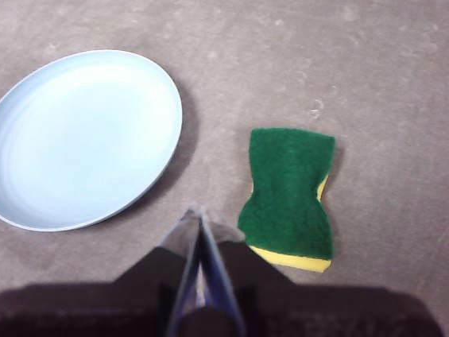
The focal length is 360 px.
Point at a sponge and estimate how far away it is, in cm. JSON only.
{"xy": [284, 222], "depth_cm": 25.1}
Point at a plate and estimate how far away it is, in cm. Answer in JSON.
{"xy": [80, 137], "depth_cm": 35.2}
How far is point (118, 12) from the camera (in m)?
0.460
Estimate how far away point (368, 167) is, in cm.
30.0
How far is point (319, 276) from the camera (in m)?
0.262
